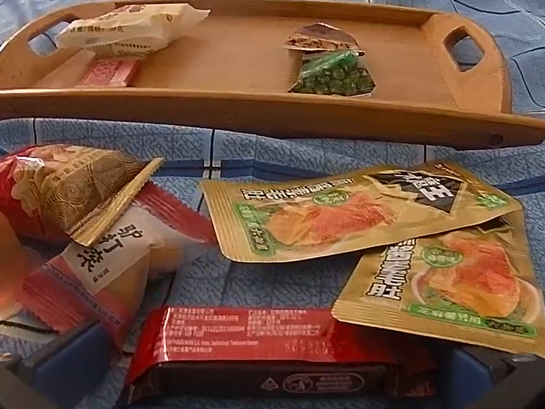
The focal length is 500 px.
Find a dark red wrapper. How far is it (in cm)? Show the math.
Position in the image: (190, 349)
Opposite edges: (275, 308), (277, 396)
Span in pixels = √((277 − 275)² + (396 − 308)²) = 88 px
True span ≈ 2.6 cm
Distance from the camera = focal length × true span / span in pixels = 500 × 2.6 / 88 = 14.8 cm
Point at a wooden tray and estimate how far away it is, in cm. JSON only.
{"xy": [223, 76], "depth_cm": 33.0}
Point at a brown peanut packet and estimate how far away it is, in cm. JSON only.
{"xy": [383, 205], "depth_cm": 19.9}
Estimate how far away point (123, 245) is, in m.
0.17
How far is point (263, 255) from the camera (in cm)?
17.2
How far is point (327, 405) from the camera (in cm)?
13.4
